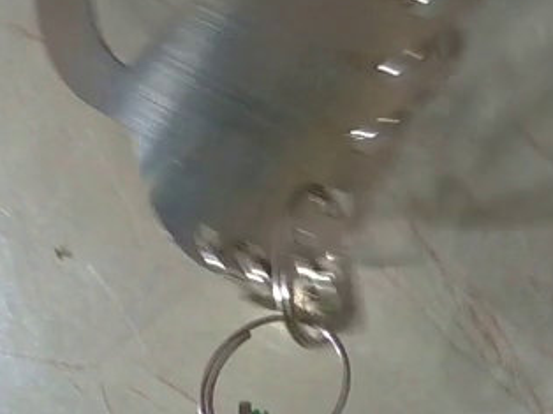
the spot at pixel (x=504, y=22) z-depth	10.8 cm
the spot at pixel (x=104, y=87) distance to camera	14.3 cm
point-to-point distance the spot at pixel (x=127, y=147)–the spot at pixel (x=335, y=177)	4.8 cm
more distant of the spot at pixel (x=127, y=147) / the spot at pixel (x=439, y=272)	the spot at pixel (x=127, y=147)
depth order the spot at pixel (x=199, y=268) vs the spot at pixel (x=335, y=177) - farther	the spot at pixel (x=199, y=268)
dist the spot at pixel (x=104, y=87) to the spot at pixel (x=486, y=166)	7.8 cm
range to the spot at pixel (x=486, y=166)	11.5 cm
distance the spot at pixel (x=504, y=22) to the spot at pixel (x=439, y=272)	4.3 cm
